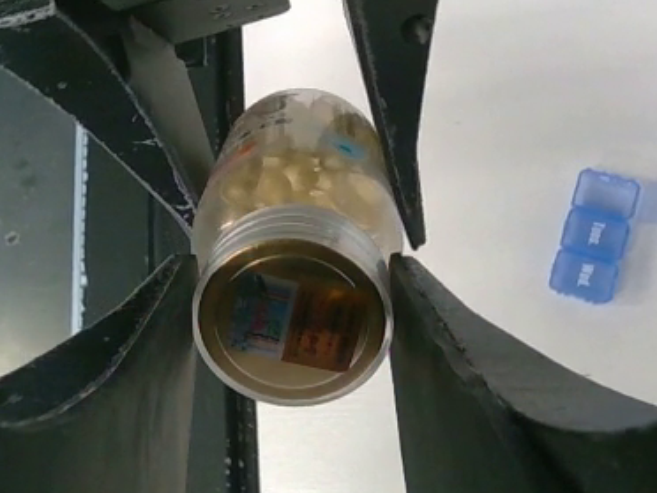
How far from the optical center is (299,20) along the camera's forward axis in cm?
56.3

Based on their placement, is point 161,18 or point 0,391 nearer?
point 0,391

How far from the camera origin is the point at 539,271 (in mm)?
484

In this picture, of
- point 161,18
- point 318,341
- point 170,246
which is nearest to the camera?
point 318,341

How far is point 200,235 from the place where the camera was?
0.155 metres

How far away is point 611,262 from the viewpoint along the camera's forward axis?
0.456 m

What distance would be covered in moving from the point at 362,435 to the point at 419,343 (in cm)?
39.7

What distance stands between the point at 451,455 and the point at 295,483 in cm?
42.9

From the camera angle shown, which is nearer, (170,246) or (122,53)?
(122,53)

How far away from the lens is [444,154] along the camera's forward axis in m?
0.514

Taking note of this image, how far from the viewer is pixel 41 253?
572mm

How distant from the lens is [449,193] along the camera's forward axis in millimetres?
508

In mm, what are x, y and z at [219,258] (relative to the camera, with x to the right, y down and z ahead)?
(-21, 2, 136)

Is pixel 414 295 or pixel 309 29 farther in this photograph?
pixel 309 29

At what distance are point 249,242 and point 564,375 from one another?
0.066 meters

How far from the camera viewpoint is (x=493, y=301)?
48.7 cm

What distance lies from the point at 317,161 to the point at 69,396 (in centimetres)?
9.2

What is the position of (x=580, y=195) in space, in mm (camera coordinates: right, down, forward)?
(170, -35, 472)

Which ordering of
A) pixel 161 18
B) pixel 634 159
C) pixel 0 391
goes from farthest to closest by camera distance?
pixel 634 159 → pixel 161 18 → pixel 0 391

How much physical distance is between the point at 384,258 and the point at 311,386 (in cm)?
3.0

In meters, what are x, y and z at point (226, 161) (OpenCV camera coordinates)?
(-0.025, -0.021, 0.171)

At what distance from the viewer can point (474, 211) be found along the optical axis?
1.644 ft

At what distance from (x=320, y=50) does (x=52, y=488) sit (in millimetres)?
527
